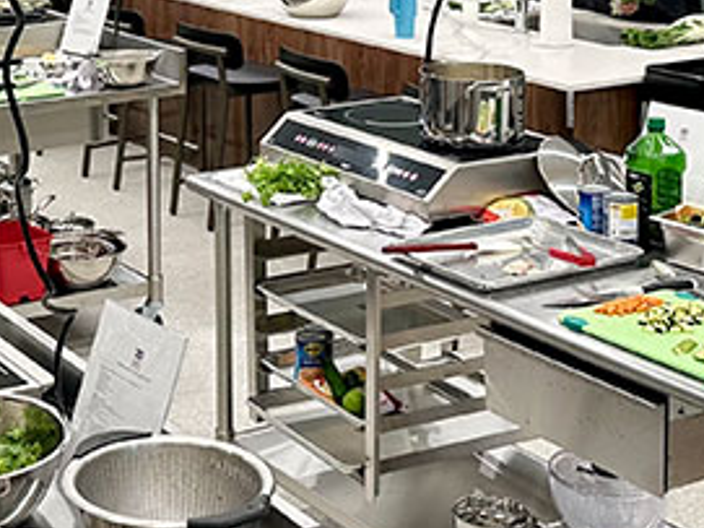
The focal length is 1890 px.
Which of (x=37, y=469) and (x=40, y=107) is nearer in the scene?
(x=37, y=469)

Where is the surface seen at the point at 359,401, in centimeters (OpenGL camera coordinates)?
(1, -29, -405)

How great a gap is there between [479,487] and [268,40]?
3.55 meters

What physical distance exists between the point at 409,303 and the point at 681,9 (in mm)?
2914

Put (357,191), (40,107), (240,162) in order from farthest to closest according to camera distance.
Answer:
(240,162)
(40,107)
(357,191)

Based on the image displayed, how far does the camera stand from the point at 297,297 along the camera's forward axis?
13.6 ft

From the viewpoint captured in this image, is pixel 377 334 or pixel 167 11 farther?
pixel 167 11

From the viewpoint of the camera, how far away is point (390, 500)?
4014mm

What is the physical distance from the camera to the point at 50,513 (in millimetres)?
2315

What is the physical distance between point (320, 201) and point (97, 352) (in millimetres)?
1561

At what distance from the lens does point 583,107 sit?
5.98 meters

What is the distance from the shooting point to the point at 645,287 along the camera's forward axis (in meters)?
3.37

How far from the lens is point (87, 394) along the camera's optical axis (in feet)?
7.77

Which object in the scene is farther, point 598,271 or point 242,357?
point 242,357

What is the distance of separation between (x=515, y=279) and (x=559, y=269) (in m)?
0.10

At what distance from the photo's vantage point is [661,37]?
5973 mm

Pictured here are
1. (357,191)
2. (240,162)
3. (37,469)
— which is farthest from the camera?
(240,162)

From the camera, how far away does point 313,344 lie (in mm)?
4140

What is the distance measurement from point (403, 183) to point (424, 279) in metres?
0.47

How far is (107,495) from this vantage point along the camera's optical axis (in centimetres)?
223

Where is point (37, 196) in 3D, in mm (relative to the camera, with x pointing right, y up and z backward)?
(-1221, 262, -7268)

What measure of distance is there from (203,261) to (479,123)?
110 inches

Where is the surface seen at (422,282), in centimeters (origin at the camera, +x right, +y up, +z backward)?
(12, -3, -342)
